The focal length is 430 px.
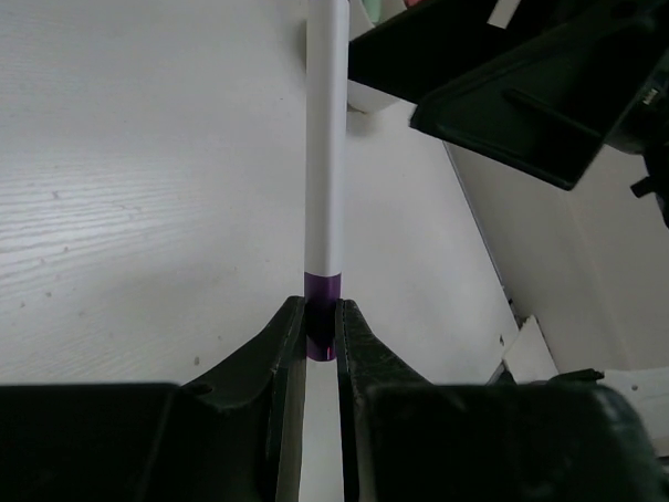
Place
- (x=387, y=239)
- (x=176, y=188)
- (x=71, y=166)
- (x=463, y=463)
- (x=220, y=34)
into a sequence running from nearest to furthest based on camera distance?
(x=463, y=463), (x=71, y=166), (x=176, y=188), (x=220, y=34), (x=387, y=239)

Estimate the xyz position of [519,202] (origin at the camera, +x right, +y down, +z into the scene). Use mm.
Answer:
(326, -85, 759)

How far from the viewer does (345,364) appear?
88mm

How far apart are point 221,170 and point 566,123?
26.5 centimetres

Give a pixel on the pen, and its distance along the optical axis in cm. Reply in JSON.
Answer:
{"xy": [326, 155], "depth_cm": 13.6}

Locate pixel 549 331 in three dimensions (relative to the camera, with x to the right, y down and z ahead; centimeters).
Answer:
(39.5, 14.8, 78.5)

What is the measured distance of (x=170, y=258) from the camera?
0.990 feet

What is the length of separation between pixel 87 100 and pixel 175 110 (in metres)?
0.066

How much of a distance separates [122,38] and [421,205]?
1.343 ft

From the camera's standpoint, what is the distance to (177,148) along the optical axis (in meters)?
0.335

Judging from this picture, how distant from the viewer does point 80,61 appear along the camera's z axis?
0.979 feet

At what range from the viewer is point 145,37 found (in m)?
0.345

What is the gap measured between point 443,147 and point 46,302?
2.096ft

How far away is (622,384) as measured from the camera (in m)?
0.444

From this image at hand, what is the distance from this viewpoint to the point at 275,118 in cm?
43.2

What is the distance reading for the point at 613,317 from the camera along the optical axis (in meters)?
0.717

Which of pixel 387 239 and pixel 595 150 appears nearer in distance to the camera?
pixel 595 150

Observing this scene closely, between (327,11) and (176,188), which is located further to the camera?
(176,188)
